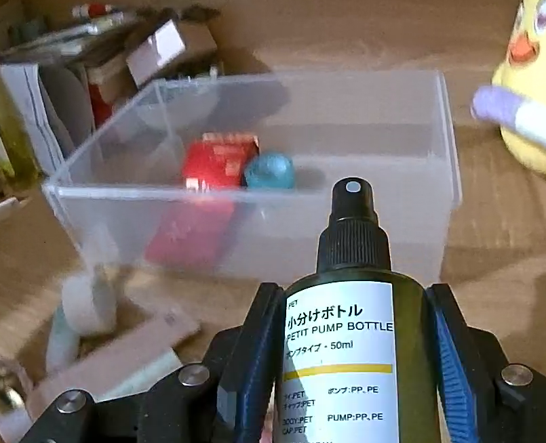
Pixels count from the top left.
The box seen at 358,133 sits 0.339 metres from the camera.
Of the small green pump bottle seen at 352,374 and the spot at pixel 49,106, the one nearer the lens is the small green pump bottle seen at 352,374.
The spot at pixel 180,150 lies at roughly 0.396 metres from the camera.
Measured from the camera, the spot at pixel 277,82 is 0.327 metres away.
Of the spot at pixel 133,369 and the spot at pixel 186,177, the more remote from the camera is the spot at pixel 186,177.
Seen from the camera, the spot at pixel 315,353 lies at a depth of 0.091 metres.
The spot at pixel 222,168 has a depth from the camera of 0.327 metres.
